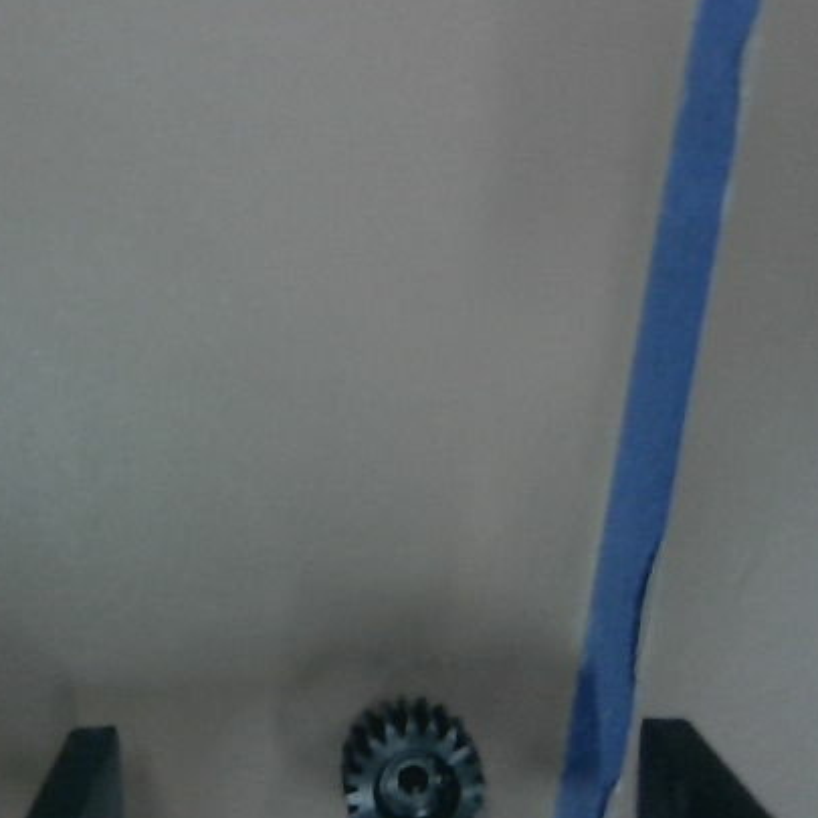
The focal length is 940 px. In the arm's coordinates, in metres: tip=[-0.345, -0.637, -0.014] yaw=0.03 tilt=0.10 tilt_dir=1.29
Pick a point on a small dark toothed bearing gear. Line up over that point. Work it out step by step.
Small dark toothed bearing gear: at (411, 766)
Going straight down, the gripper lands at: (374, 751)
Offset right in the picture: about 0.004 m
Offset up in the picture: about 0.003 m
Picture right, in the arm's axes = (cos(yaw), sin(yaw)) = (cos(0.03), sin(0.03)) = (1.000, 0.030)
Picture up, in the arm's axes = (-sin(yaw), cos(yaw)) = (-0.030, 1.000)
Move = offset right * picture right + offset up * picture up = 0.004 * (1.000, 0.030) + 0.003 * (-0.030, 1.000) = (0.004, 0.003) m
Target = tip + move = (-0.345, -0.637) + (0.004, 0.003) = (-0.341, -0.634) m
Length of the move = sqrt(0.004^2 + 0.003^2) = 0.005 m
Lined up to begin with (within 0.02 m)? 0.005 < 0.02, so yes
